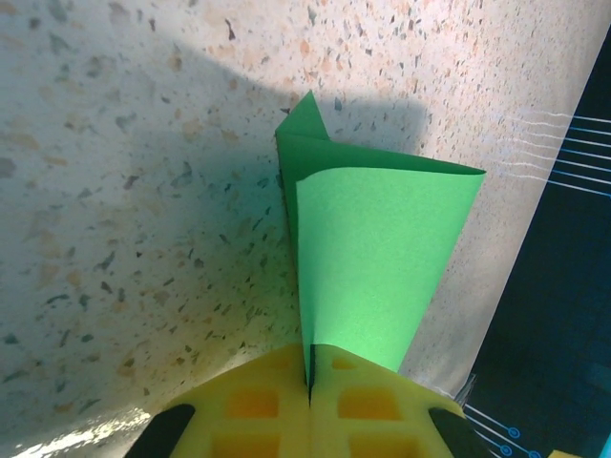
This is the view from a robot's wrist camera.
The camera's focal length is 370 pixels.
If you measured from the camera, would the spot at 499,307 or the spot at 350,50 be closer?
The spot at 350,50
Check whether the distance from the camera to the spot at 83,421 exceeds 0.1 metres. True or false?
False
How much deeper does the spot at 572,55 sit in the image than the spot at 200,39?
Around 0.293 metres
Where along the depth axis is the spot at 145,231, counting from the camera?
Around 0.067 metres
I'd like the distance from the camera to the spot at 209,159.
Around 0.072 metres
The spot at 83,421 and the spot at 200,39: distance?
Around 0.073 metres
